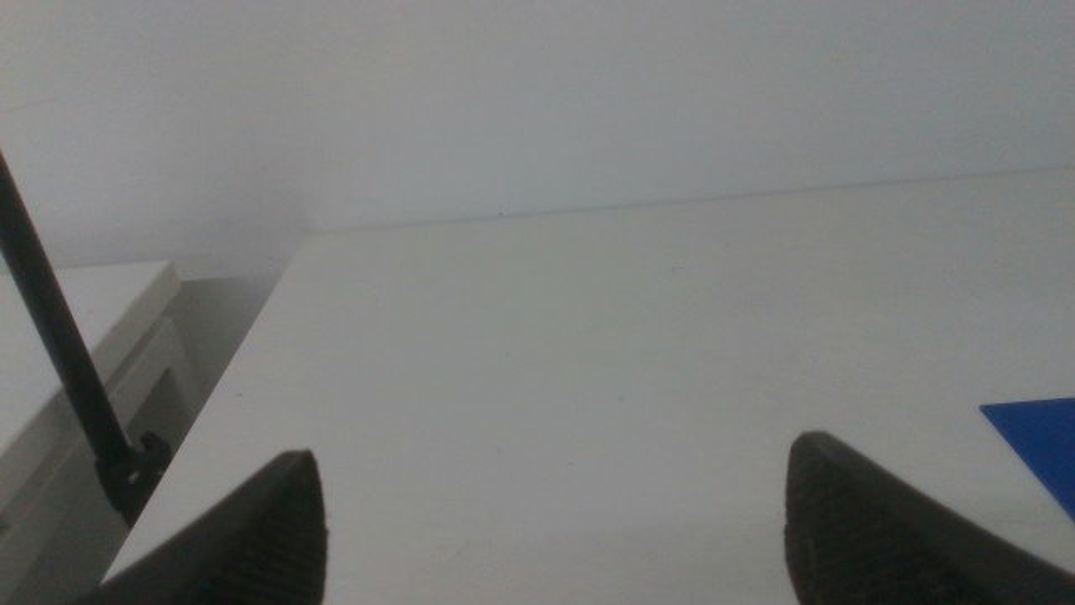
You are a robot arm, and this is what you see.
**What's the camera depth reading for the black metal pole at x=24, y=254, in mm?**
Approx. 396 mm.

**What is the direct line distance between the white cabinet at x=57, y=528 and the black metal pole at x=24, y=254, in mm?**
Approx. 168 mm.

